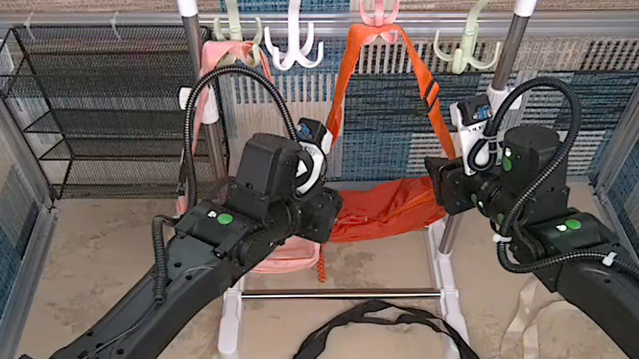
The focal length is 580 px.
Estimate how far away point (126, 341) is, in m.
0.493
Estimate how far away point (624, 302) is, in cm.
52.8
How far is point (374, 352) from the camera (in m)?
0.984
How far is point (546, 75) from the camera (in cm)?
107.1
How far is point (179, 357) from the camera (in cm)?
99.0
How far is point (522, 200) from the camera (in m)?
0.608
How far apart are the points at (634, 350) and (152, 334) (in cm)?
43.4
